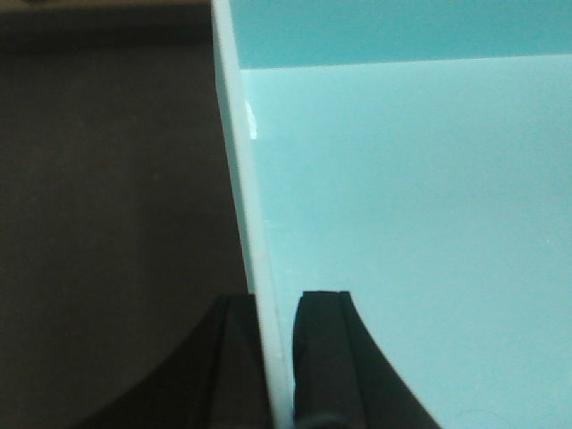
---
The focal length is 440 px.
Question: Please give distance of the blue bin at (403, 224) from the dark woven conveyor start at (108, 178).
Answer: Just about 47.5 cm.

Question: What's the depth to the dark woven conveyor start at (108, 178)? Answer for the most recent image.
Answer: Roughly 59.9 cm from the viewpoint.

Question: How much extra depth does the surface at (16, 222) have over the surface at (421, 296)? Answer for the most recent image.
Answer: That's about 33.7 cm.

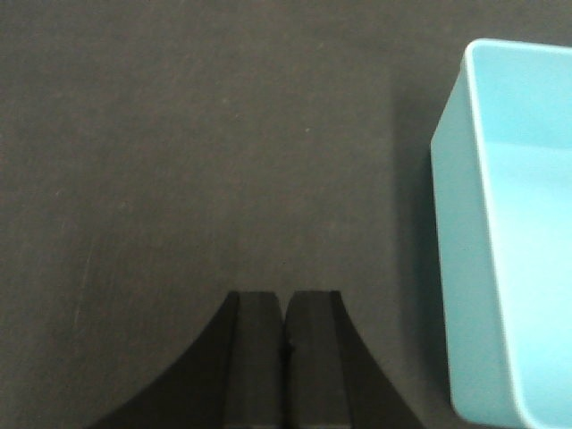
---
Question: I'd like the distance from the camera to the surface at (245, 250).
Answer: I'd say 34.2 cm.

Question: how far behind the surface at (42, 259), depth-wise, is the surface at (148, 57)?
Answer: About 10.4 cm further away.

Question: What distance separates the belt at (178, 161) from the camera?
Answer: Approximately 37.7 cm.

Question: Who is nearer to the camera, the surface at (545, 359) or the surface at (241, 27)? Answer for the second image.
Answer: The surface at (545, 359), I think.

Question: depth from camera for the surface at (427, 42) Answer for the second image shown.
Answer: About 46.1 cm from the camera.

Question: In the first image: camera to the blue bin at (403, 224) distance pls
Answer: Approximately 21.6 cm.

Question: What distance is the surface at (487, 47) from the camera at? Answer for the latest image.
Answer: It's 31.9 cm away.

